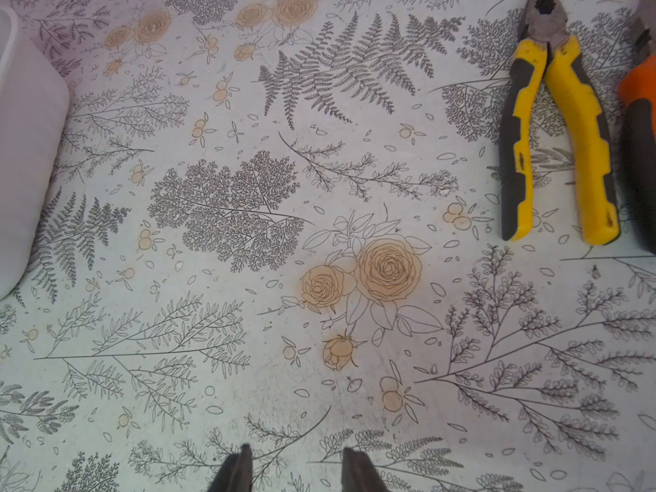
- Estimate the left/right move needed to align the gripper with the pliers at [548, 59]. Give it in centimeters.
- To line the gripper up with the pliers at [548, 59], it needs to move 15.6cm right.
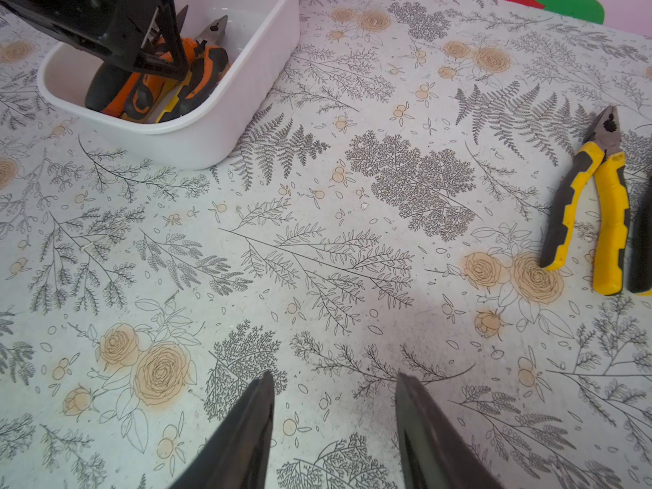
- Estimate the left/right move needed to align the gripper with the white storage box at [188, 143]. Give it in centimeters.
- To line the gripper up with the white storage box at [188, 143], it needs to move 11.7cm left.
